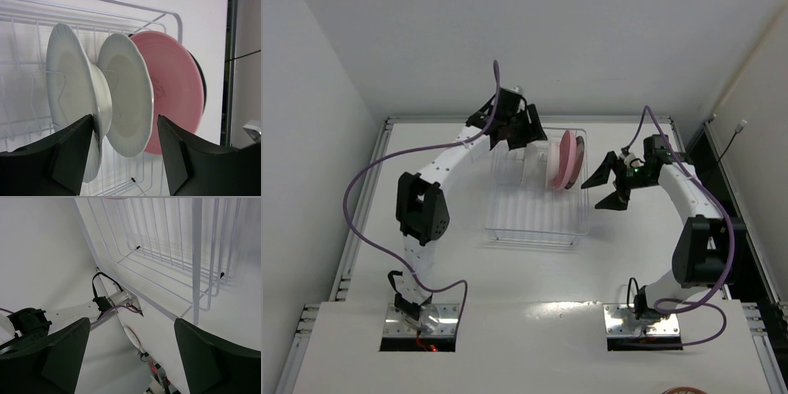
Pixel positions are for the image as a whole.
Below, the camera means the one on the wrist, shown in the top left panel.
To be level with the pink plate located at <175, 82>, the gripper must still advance 82 mm.
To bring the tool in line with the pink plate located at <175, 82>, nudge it right.
